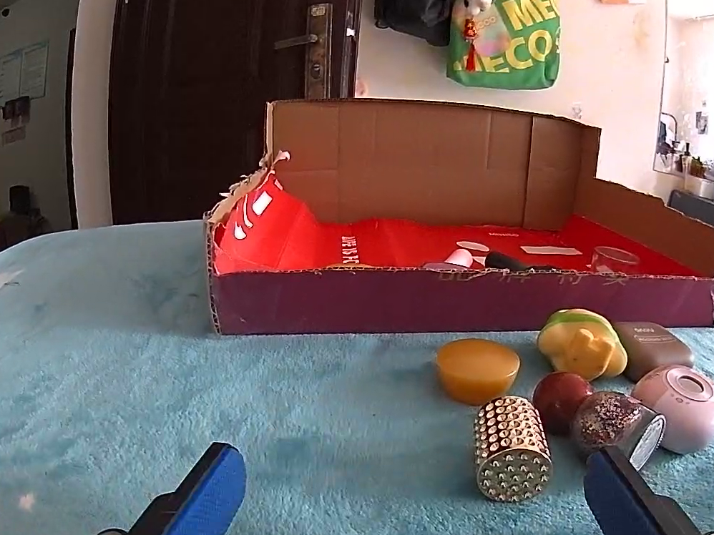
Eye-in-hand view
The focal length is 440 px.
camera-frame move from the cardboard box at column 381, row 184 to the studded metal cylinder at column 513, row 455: 2 inches right, 7 inches down and 13 inches back
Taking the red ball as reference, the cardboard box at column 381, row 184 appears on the left side in the photo.
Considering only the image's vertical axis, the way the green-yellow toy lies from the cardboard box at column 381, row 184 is down.
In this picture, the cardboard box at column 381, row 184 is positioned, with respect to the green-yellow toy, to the left.
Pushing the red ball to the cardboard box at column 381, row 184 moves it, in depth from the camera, farther
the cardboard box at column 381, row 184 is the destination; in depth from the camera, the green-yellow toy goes farther
